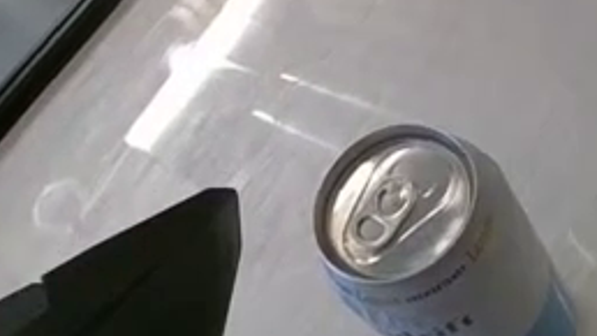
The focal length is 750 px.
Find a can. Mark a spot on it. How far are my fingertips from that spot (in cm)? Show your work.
Where the fingertips would meet: pixel (466, 225), depth ≈ 11.0 cm
Can: pixel (440, 269), depth ≈ 21.3 cm
Ahead = object depth − fingertip depth = 21.3 − 11.0 = 10.3 cm
Right of the fingertips ≈ 0.2 cm
Down from the fingertips ≈ 3.1 cm
Total distance = √(ahead² + right² + down²) = √(10.3² + 0.2² + 3.1²) = 10.8 cm
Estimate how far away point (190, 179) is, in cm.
44.8
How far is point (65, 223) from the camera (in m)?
0.470
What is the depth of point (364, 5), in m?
0.477
